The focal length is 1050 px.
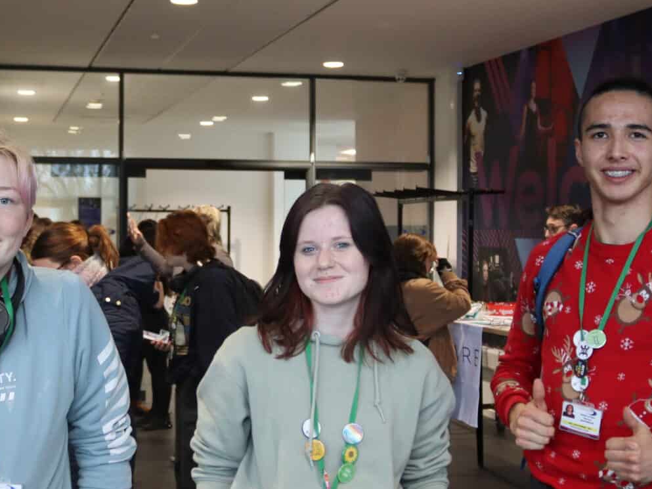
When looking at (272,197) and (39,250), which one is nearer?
(39,250)

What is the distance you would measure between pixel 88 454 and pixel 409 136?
352 inches

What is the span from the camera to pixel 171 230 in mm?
4541

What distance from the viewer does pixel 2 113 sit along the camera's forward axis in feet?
31.9

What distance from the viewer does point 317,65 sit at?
972 cm

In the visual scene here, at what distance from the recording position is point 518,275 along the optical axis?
344 inches

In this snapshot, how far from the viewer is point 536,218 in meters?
8.47

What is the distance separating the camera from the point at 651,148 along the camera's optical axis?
2128mm

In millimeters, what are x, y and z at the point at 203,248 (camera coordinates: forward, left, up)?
(4508, 527, -17)

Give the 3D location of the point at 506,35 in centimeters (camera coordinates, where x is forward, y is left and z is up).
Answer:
(810, -135, 158)

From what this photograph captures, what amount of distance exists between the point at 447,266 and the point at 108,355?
4.94m

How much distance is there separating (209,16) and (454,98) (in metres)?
3.54

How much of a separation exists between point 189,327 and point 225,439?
103 inches

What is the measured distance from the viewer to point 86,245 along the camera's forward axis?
435 centimetres

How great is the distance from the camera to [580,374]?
83.2 inches

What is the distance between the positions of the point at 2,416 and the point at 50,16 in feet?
19.6

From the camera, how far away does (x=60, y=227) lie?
168 inches

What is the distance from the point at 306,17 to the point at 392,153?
334 centimetres

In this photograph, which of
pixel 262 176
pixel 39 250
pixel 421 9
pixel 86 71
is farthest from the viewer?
pixel 262 176

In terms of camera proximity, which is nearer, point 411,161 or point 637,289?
point 637,289

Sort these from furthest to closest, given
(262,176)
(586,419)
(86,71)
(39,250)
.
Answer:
(262,176) > (86,71) > (39,250) > (586,419)

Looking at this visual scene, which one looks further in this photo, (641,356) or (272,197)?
(272,197)

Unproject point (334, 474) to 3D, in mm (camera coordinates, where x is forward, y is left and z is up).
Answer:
(1821, -14, -399)
